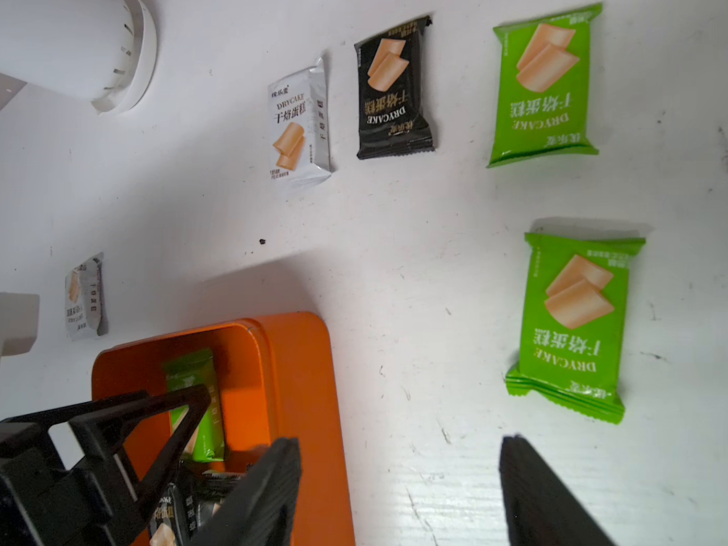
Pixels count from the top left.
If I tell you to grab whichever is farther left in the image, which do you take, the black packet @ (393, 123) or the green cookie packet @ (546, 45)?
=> the black packet
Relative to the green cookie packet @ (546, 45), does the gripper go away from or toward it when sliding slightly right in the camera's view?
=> toward
